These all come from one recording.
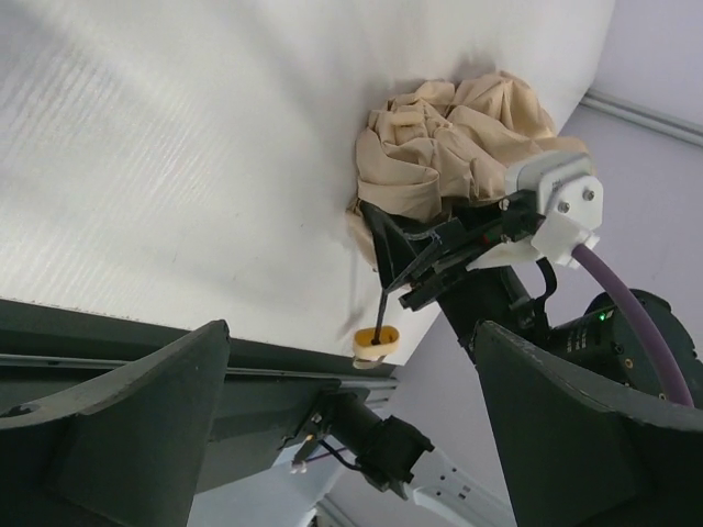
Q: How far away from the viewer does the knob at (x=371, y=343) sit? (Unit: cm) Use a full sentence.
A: The knob at (x=371, y=343) appears at a camera distance of 49.3 centimetres.
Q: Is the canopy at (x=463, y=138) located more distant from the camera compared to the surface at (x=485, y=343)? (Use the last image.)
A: Yes
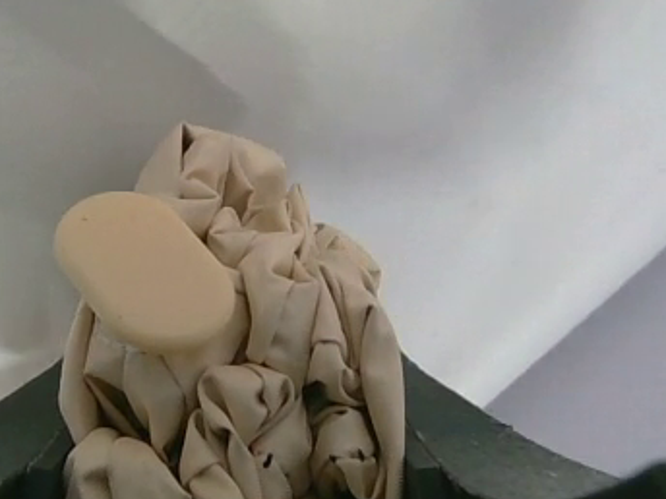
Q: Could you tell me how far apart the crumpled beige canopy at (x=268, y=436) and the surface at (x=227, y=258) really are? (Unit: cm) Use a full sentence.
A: The segment joining the crumpled beige canopy at (x=268, y=436) and the surface at (x=227, y=258) has a length of 2.3 centimetres.
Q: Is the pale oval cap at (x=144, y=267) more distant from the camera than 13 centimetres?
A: No
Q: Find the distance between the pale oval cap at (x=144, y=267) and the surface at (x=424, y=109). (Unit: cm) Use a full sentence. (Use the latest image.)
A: The vector from the pale oval cap at (x=144, y=267) to the surface at (x=424, y=109) has a length of 17.9 centimetres.
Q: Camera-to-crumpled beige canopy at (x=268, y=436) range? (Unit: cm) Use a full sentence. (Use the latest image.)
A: The crumpled beige canopy at (x=268, y=436) sits 8.9 centimetres from the camera.
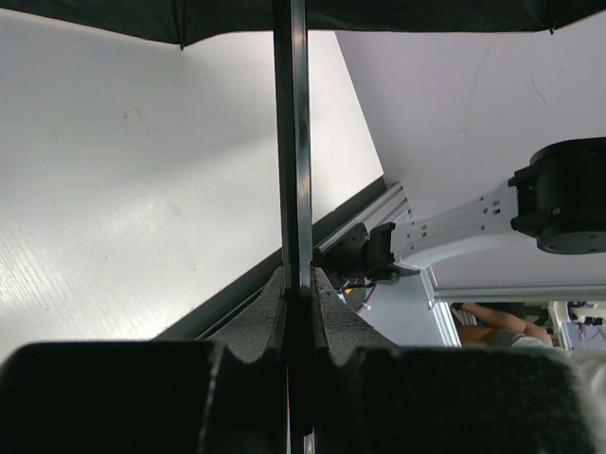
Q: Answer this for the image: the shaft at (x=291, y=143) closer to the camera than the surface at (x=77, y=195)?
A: Yes
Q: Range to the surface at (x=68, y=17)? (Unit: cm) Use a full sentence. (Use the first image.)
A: Along the camera's viewing axis, the surface at (x=68, y=17) is 15.0 centimetres out.
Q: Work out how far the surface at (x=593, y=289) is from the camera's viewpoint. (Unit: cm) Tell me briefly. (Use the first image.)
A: The depth at the surface at (x=593, y=289) is 83.3 centimetres.
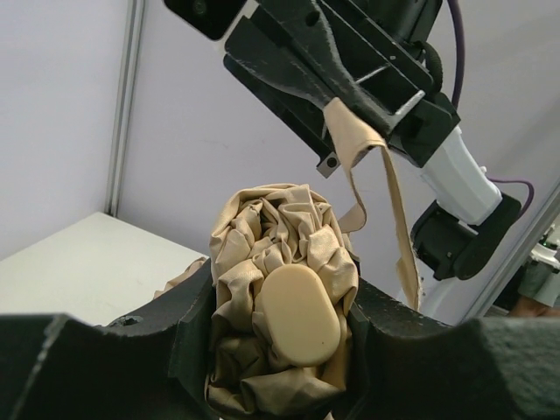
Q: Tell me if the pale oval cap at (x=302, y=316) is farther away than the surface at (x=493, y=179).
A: No
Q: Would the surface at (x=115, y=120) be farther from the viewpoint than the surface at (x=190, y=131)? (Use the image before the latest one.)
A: No
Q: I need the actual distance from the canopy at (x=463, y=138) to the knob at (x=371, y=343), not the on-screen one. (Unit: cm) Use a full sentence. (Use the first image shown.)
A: The direct distance between the canopy at (x=463, y=138) and the knob at (x=371, y=343) works out to 25.9 centimetres.
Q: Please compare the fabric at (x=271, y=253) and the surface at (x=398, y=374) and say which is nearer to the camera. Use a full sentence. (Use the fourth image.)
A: In the depth comparison of the fabric at (x=271, y=253) and the surface at (x=398, y=374), the closer one is the surface at (x=398, y=374).
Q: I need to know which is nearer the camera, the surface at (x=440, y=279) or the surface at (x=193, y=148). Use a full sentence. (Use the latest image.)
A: Looking at the surface at (x=440, y=279) and the surface at (x=193, y=148), what sits nearer the lens is the surface at (x=440, y=279).
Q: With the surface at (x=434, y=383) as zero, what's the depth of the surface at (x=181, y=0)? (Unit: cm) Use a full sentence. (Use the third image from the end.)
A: The camera's distance to the surface at (x=181, y=0) is greater than its distance to the surface at (x=434, y=383) by 3.9 centimetres.
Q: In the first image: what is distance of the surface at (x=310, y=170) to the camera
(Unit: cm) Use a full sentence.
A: Measured from the camera, the surface at (x=310, y=170) is 30.3 centimetres away.
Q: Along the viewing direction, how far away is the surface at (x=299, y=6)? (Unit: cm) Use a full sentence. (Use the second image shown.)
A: In camera coordinates, the surface at (x=299, y=6) has a depth of 17.6 centimetres.
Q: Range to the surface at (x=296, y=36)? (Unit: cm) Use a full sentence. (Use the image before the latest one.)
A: The picture puts the surface at (x=296, y=36) at a depth of 9.1 centimetres.
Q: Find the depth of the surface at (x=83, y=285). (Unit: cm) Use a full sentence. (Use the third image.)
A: The surface at (x=83, y=285) appears at a camera distance of 35.8 centimetres.
